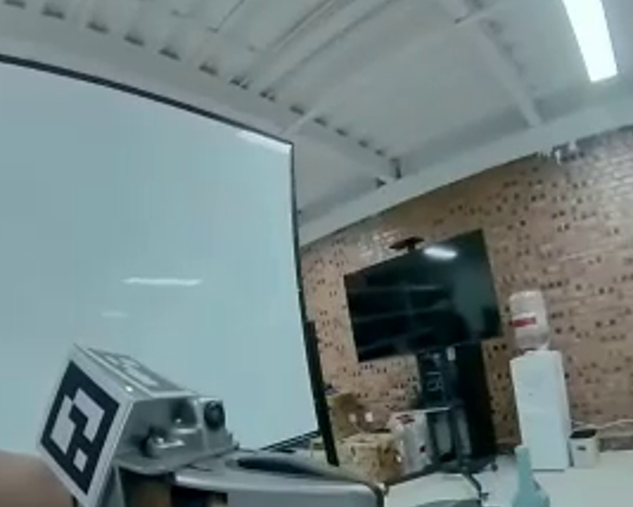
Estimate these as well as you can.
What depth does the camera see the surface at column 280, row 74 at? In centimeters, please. 247.5 centimeters
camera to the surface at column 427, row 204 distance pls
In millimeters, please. 3198 millimeters
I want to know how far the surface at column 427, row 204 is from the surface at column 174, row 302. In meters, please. 2.732 meters
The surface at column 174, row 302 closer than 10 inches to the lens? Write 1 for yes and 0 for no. 0
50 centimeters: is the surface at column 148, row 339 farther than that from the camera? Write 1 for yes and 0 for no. 1
